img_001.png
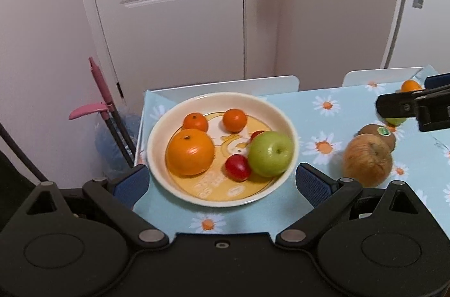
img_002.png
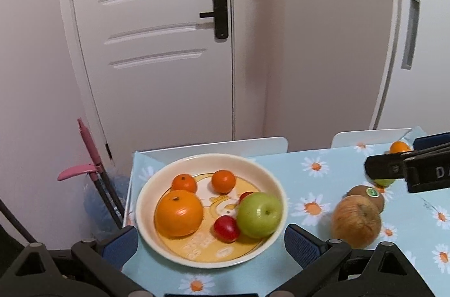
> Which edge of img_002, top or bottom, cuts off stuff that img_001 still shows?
bottom
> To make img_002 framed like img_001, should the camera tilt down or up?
down
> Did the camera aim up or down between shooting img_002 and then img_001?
down
